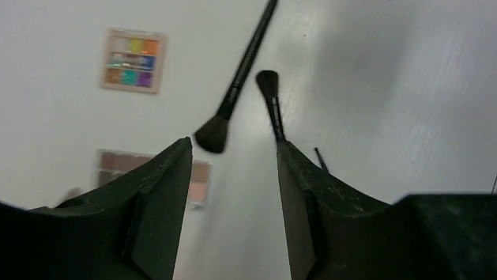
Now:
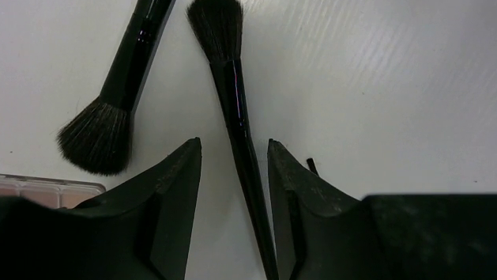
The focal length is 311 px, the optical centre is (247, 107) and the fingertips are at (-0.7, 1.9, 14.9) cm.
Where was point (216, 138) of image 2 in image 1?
[267, 137]
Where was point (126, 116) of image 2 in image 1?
[227, 122]
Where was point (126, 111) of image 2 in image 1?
[227, 120]
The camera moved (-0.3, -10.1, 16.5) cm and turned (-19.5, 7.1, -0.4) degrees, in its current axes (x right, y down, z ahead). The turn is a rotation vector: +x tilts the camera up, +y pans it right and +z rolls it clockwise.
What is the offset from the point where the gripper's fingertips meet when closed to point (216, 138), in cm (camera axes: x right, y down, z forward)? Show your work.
Match in image 1: (267, 137)
Lens distortion: small
Without the rotation = (267, 137) rotated by (19.5, -7.1, 0.4) degrees = (228, 29)
Parallax in y = 29 - 138 = -109 px
Pixels from centre = 29 - 107 = -78 px
Depth = (focal length * move down - pixels from centre * move ahead) / parallax = (311 * (-10.1) - (-78) * 16.5) / (-109) = (-3141.1 - (-1287)) / (-109) = -1854.1 / (-109) = 17.0 cm
Right of the camera = (x - centre x) * depth / focal length = (216 - 247) * 17.0 / 311 = -1.7 cm
Down from the camera = (y - centre y) * depth / focal length = (138 - 107) * 17.0 / 311 = 1.7 cm
Offset = (right, down, depth) - fingertips = (-1.7, 1.7, 17.0) - (-0.7, 1.9, 14.9) = (-1.0, -0.2, 2.1) cm
Between the fingers? maybe
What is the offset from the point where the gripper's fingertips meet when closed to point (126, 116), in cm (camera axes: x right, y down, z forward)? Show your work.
Match in image 1: (227, 122)
Lens distortion: small
Without the rotation = (227, 122) rotated by (19.5, -7.1, 0.4) degrees = (186, 12)
Parallax in y = 12 - 116 = -104 px
Pixels from centre = 12 - 107 = -95 px
Depth = (focal length * move down - pixels from centre * move ahead) / parallax = (311 * (-10.1) - (-95) * 16.5) / (-104) = (-3141.1 - (-1567.5)) / (-104) = -1573.6 / (-104) = 15.1 cm
Right of the camera = (x - centre x) * depth / focal length = (126 - 247) * 15.1 / 311 = -5.9 cm
Down from the camera = (y - centre y) * depth / focal length = (116 - 107) * 15.1 / 311 = 0.4 cm
Offset = (right, down, depth) - fingertips = (-5.9, 0.4, 15.1) - (-0.7, 1.9, 14.9) = (-5.2, -1.5, 0.2) cm
Between the fingers? no
